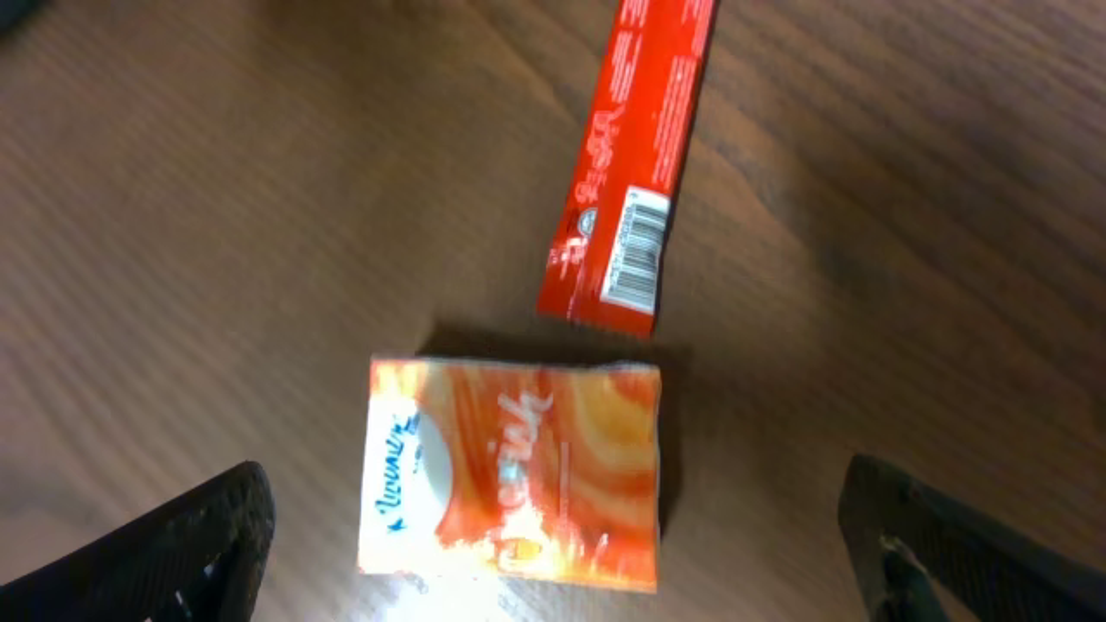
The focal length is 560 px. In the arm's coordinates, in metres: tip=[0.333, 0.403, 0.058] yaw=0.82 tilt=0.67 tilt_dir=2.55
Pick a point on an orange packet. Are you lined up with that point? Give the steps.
Orange packet: pixel (512, 463)
Where the gripper would land, going straight down: (565, 494)
Gap right in the picture ≈ -0.012 m
Gap up in the picture ≈ 0.008 m
Picture right, in the arm's axes = (cos(yaw), sin(yaw)) = (cos(0.82), sin(0.82)) = (0.682, 0.731)
Picture up, in the arm's axes = (-sin(yaw), cos(yaw)) = (-0.731, 0.682)
Move = gap right * picture right + gap up * picture up = -0.012 * (0.682, 0.731) + 0.008 * (-0.731, 0.682) = (-0.014, -0.003) m
Goal = tip + move = (0.333, 0.403) + (-0.014, -0.003) = (0.319, 0.400) m
Length of the move = sqrt((-0.014)^2 + (-0.003)^2) = 0.014 m
Lined up (within 0.02 m)? 0.014 < 0.02, so yes
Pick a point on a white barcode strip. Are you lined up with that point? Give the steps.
White barcode strip: pixel (640, 242)
Where the gripper would land, going straight down: (565, 494)
Gap right in the picture ≈ 0.019 m
Gap up in the picture ≈ 0.067 m
Picture right, in the arm's axes = (cos(yaw), sin(yaw)) = (cos(0.82), sin(0.82)) = (0.682, 0.731)
Picture up, in the arm's axes = (-sin(yaw), cos(yaw)) = (-0.731, 0.682)
Move = gap right * picture right + gap up * picture up = 0.019 * (0.682, 0.731) + 0.067 * (-0.731, 0.682) = (-0.036, 0.060) m
Goal = tip + move = (0.333, 0.403) + (-0.036, 0.060) = (0.297, 0.463) m
Length of the move = sqrt((-0.036)^2 + 0.060^2) = 0.070 m
Lined up (within 0.02 m)? 0.070 >= 0.02, so no
